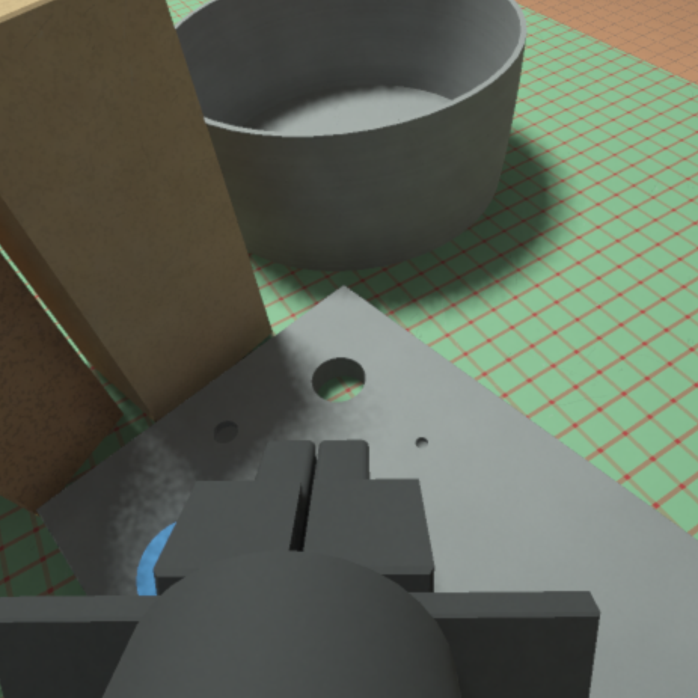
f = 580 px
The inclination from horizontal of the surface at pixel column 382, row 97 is 0°.
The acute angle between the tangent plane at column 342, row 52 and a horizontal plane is 85°.
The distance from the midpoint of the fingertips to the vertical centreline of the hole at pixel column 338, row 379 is 0.06 m.
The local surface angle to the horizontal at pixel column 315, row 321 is 0°.
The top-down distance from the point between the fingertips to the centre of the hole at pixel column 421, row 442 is 0.04 m.
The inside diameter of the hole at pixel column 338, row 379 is 0.02 m.
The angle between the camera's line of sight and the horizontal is 51°.
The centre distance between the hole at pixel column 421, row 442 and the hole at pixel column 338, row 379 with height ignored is 0.04 m.
